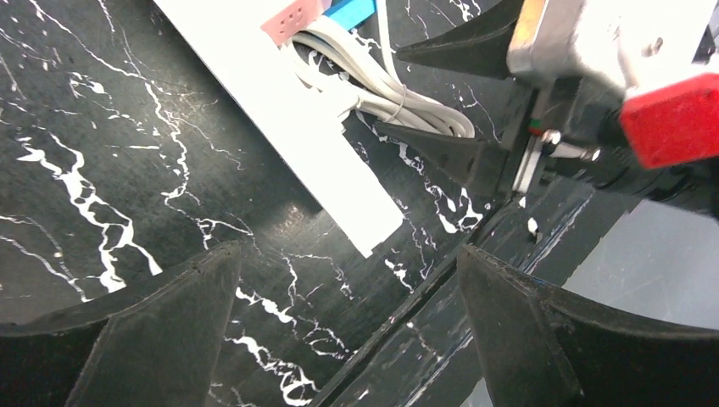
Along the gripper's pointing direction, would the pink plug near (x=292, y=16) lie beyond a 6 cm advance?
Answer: Yes
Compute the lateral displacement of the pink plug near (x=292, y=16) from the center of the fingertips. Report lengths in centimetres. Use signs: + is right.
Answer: -3.3
